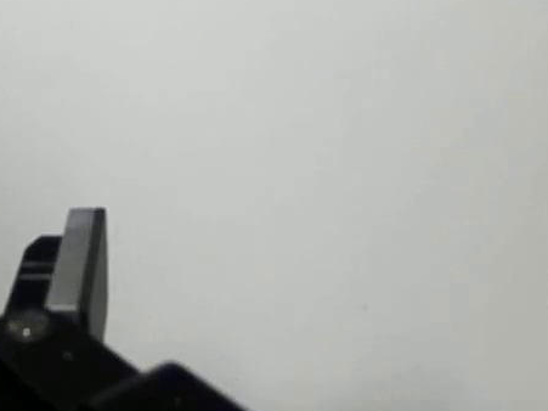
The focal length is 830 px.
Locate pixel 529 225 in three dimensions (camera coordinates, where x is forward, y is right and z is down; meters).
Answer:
(0.464, 0.133, 0.009)

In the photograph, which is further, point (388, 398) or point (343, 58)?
point (388, 398)

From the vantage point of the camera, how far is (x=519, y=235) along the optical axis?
46.4 cm

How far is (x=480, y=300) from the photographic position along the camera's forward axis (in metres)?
0.469

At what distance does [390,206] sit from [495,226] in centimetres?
7.1

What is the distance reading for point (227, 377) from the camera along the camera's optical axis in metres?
0.408

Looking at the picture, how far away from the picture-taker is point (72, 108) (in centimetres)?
31.7

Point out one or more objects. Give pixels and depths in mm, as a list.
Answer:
- white counter (299,65): 358 mm

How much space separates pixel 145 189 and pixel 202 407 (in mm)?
259

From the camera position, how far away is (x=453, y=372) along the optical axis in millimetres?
482

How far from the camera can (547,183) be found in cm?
45.7

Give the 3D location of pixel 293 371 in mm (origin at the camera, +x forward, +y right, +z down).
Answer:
(427, 8, 82)

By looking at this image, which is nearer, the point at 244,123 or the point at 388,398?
the point at 244,123

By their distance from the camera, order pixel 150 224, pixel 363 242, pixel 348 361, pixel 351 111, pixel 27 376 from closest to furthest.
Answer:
pixel 27 376 < pixel 150 224 < pixel 351 111 < pixel 363 242 < pixel 348 361

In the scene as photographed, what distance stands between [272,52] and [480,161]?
0.443 ft

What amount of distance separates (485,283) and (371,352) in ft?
0.240

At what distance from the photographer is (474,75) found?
0.406m

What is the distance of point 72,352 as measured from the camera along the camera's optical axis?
0.108 m
